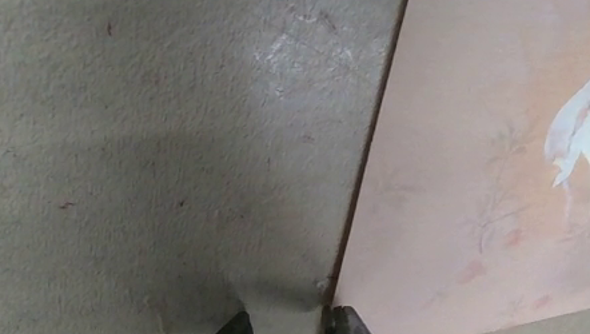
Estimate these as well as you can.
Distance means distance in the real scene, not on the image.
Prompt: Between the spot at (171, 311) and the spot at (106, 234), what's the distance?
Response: 3.0cm.

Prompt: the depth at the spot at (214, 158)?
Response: 11.6cm.

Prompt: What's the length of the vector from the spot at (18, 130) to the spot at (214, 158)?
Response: 3.5cm.

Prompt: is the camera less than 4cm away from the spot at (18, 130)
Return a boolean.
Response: False

